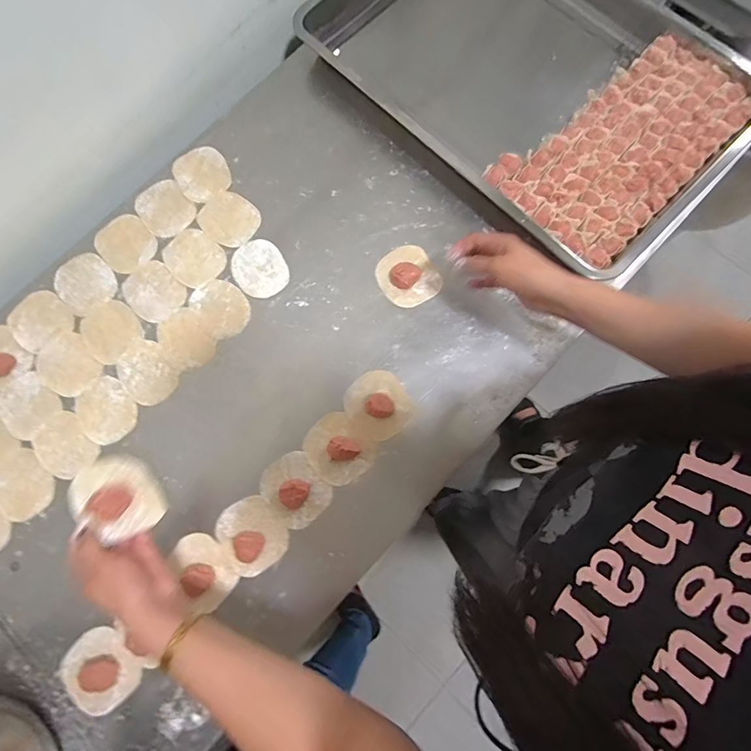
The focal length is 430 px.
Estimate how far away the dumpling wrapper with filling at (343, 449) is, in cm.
52.9
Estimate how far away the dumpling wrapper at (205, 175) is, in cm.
62.4
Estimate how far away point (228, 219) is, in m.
0.605
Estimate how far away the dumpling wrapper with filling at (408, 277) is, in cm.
57.6
